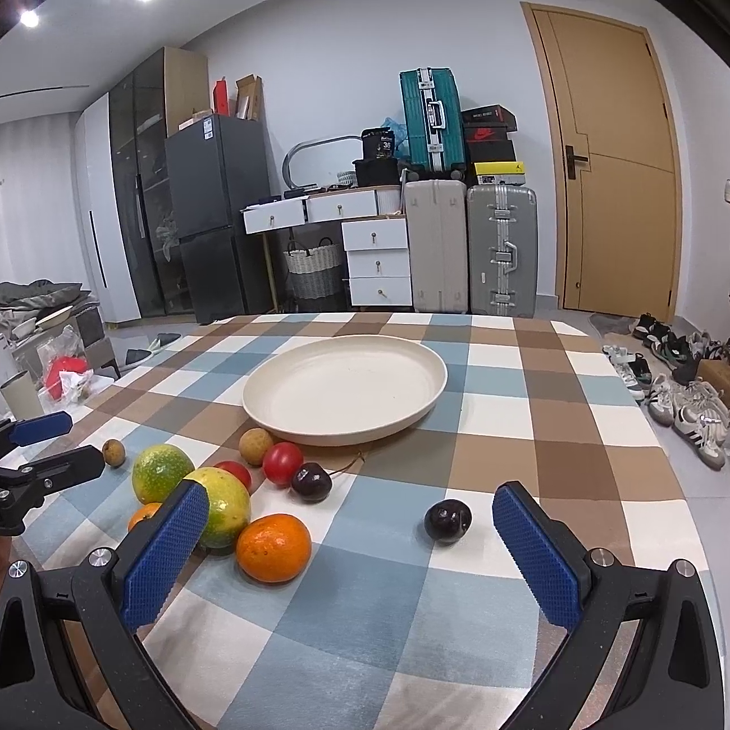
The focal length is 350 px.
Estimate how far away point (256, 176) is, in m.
2.078
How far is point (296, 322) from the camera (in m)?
0.634
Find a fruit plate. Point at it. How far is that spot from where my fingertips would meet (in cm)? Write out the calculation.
Where the fingertips would meet: at (354, 483), depth ≈ 12.9 cm
Fruit plate: at (351, 388), depth ≈ 37.9 cm
Ahead = object depth - fingertip depth = 37.9 - 12.9 = 25.0 cm
Right of the fingertips ≈ -0.1 cm
Down from the fingertips ≈ -3.6 cm
Distance = √(ahead² + right² + down²) = √(25.0² + (-0.1)² + (-3.6)²) = 25.3 cm
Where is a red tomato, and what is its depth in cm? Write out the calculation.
Position in the image: (283, 460)
Edge pixels: (270, 480), (293, 443)
Size in the image = √((293 - 270)² + (480 - 443)²) = 44 px
True size ≈ 3.4 cm
Depth = focal length × true size / size in the image = 350 × 3.4 / 44 = 27.0 cm
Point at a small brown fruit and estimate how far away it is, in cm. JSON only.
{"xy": [114, 452], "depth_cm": 28.9}
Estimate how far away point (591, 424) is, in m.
0.275
